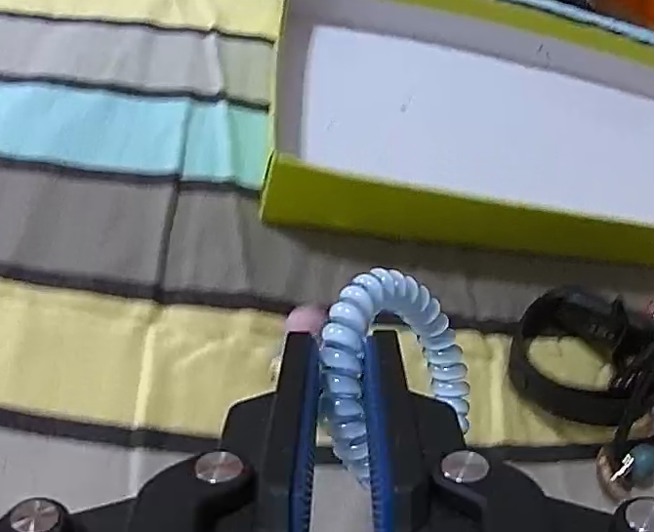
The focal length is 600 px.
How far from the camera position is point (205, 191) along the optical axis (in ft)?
0.760

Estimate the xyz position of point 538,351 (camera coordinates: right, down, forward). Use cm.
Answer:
(8.2, 3.5, 22.3)

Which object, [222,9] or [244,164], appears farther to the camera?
[222,9]

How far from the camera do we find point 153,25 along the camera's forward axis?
28.4 centimetres

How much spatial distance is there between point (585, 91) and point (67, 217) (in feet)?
0.973

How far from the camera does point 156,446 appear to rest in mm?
174

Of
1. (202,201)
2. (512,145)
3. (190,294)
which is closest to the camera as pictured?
(190,294)

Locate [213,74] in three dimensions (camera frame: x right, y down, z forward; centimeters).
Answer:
(-5.4, -8.9, 27.0)

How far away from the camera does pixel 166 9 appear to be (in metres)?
0.293

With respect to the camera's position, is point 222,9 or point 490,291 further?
point 222,9

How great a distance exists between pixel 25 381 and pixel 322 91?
18.5cm

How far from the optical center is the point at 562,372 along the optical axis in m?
0.220

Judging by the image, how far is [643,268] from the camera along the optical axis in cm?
26.2

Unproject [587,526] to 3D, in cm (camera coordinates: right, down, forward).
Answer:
(3.4, 3.6, 6.9)

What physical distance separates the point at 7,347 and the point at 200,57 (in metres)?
0.168

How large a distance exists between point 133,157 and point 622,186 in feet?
0.790

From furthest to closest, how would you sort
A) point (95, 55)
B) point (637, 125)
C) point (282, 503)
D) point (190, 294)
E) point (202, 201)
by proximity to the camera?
point (637, 125)
point (95, 55)
point (202, 201)
point (190, 294)
point (282, 503)

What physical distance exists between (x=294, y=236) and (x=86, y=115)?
4.21 inches

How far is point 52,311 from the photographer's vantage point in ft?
0.621

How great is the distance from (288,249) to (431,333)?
0.102m

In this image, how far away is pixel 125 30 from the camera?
278 mm

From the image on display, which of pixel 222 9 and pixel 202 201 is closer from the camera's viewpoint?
pixel 202 201

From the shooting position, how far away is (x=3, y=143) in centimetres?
22.3
